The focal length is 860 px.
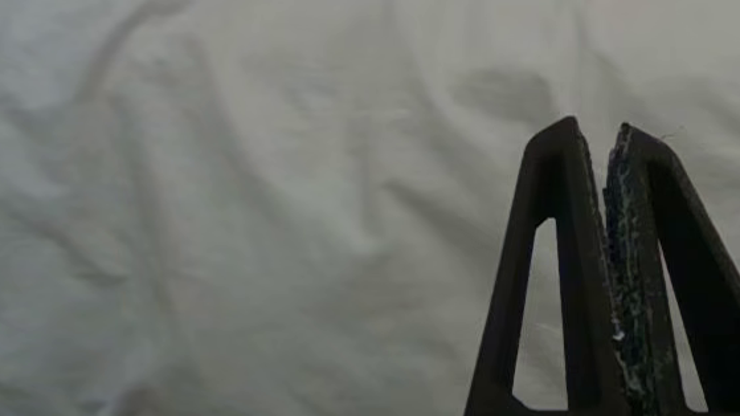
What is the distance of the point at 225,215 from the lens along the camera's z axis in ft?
1.91

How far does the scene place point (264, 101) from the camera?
576 mm

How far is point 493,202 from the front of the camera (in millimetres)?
540

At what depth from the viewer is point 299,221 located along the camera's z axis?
568mm

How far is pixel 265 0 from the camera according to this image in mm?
595

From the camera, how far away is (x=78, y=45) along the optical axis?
60.7 centimetres

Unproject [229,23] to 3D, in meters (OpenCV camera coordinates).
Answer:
(-0.089, -0.122, 0.591)

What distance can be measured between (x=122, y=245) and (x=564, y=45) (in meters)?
0.32

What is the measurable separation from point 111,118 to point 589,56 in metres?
0.31

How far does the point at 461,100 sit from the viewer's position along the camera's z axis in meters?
0.54

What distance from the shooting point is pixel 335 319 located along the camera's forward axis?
0.57 metres

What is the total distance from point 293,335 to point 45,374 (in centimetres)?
17.9

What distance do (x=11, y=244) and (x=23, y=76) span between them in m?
0.11

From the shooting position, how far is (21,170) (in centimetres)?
61.2

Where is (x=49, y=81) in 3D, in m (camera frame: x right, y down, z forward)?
(-0.203, -0.083, 0.607)

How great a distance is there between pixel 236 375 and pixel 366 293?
0.10 m

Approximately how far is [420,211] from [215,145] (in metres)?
0.14

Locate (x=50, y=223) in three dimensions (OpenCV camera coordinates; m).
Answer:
(-0.204, 0.010, 0.616)
